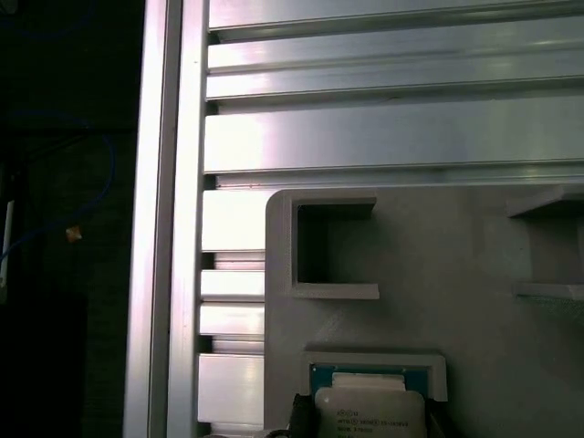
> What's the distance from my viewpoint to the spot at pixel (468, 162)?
It's 6.5 inches away.
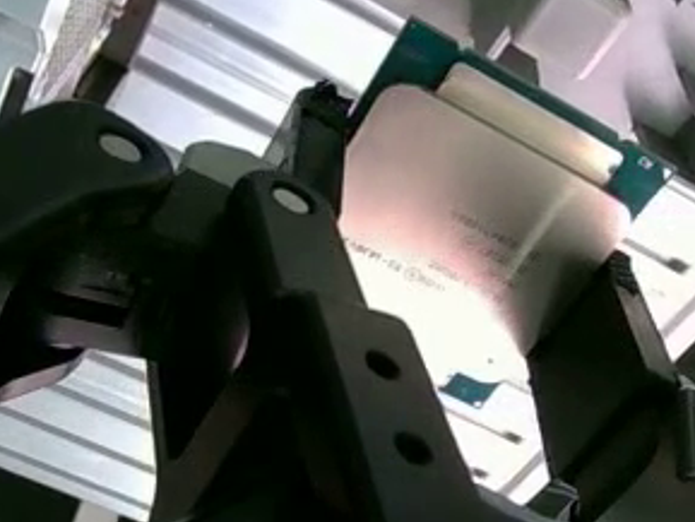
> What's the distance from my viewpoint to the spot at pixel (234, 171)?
It's 5.0 inches away.
